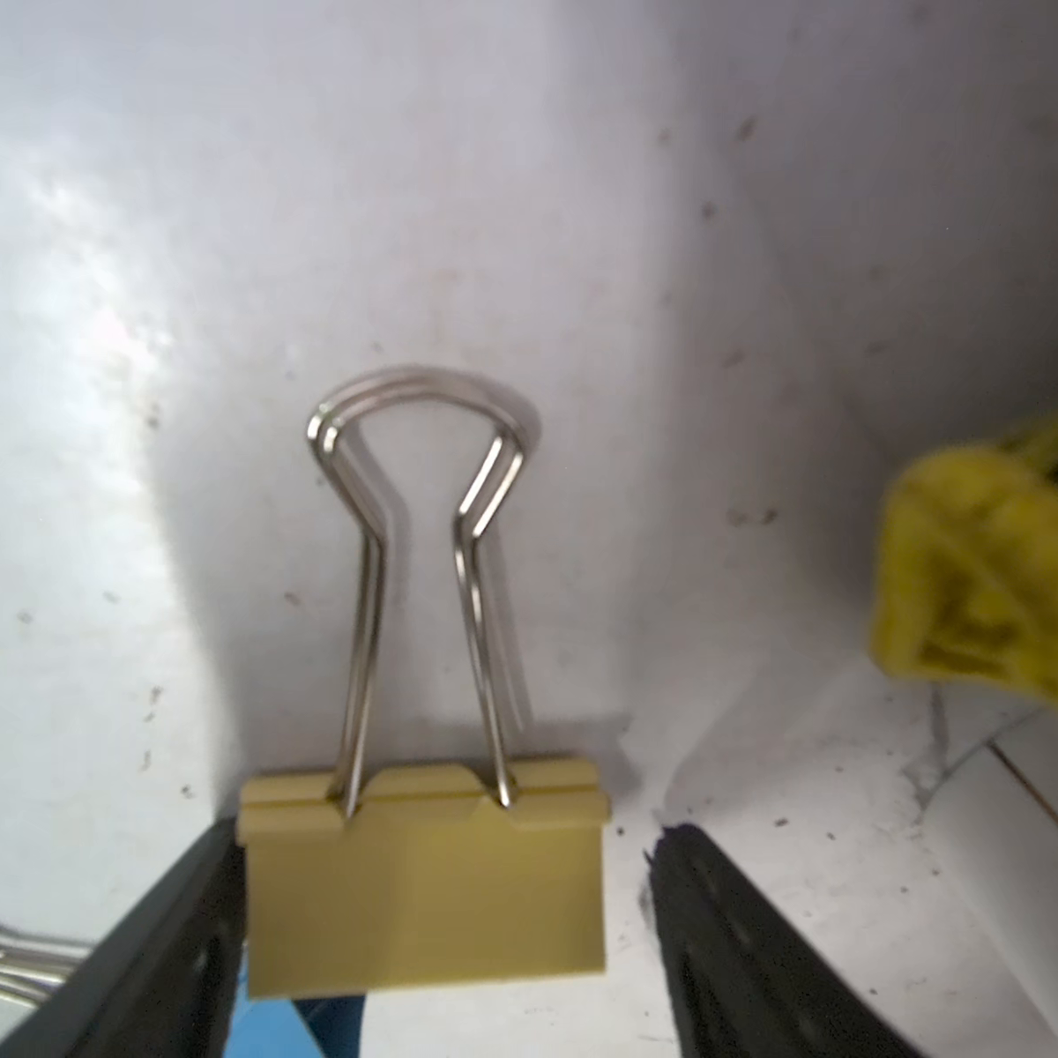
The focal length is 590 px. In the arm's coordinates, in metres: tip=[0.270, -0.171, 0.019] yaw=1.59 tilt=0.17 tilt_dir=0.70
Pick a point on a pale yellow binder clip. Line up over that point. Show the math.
Pale yellow binder clip: pixel (418, 875)
Going straight down, the gripper lands at: (462, 856)
Gap right in the image ≈ -0.007 m
Gap up in the image ≈ 0.008 m (as if seen from straight overhead; perspective puts the point's pixel below the landing spot)
Image right, in the arm's axes = (cos(yaw), sin(yaw)) = (cos(1.59), sin(1.59)) = (-0.019, 1.000)
Image up, in the arm's axes = (-sin(yaw), cos(yaw)) = (-1.000, -0.019)
Move = gap right · image right + gap up · image up = -0.007 · (-0.019, 1.000) + 0.008 · (-1.000, -0.019) = (-0.008, -0.007) m
Goal = tip + move = (0.270, -0.171) + (-0.008, -0.007) = (0.262, -0.178) m
Length of the move = √((-0.008)² + (-0.007)²) = 0.011 m
Lined up to begin with (within 0.02 m)? 0.011 < 0.02, so yes
